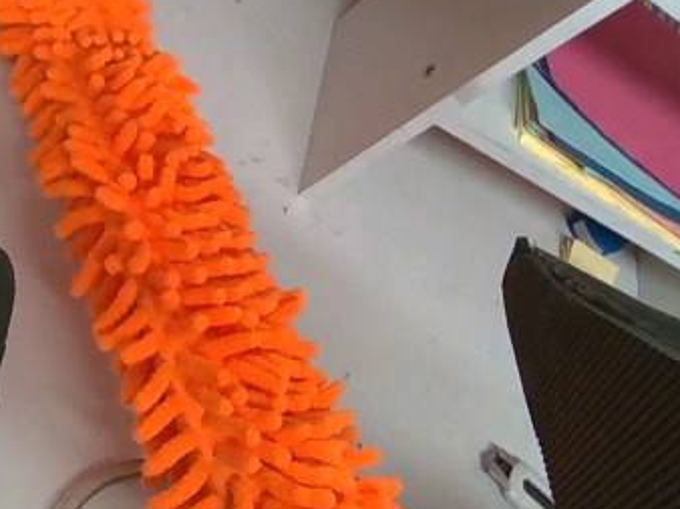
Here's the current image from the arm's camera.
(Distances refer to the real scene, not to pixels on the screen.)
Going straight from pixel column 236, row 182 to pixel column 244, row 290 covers 15 cm.
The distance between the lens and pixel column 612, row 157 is 46 cm.
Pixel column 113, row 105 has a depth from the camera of 35 cm.
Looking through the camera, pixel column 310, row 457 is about 30 cm away.
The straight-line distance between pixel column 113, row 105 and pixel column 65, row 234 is 6 cm.
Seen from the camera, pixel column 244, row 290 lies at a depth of 33 cm.
